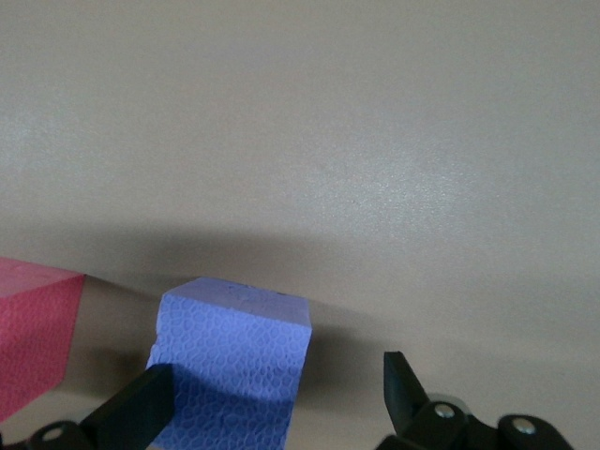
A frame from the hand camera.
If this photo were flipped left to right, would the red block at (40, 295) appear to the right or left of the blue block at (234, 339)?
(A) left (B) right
B

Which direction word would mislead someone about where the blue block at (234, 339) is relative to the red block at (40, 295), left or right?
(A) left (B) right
A

